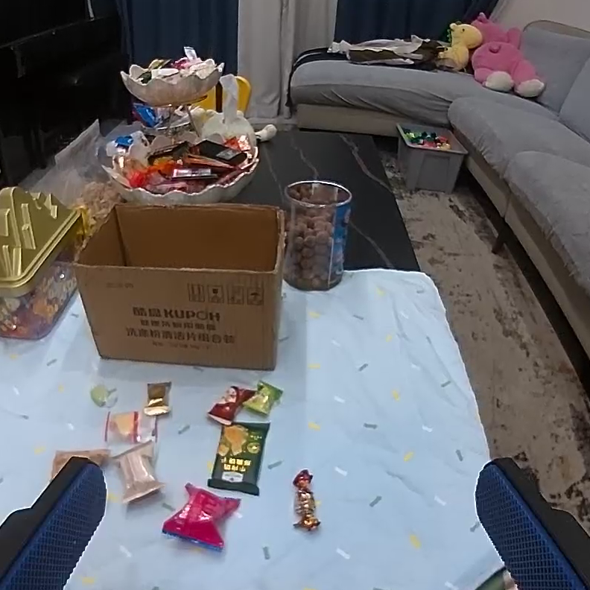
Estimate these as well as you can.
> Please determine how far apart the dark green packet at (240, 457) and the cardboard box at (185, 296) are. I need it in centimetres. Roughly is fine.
18 centimetres
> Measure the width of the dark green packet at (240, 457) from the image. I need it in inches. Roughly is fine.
2 inches
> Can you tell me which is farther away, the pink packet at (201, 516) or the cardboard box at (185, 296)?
The cardboard box
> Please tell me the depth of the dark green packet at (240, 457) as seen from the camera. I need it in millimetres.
464 millimetres
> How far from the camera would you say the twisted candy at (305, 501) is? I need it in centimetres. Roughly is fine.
42 centimetres
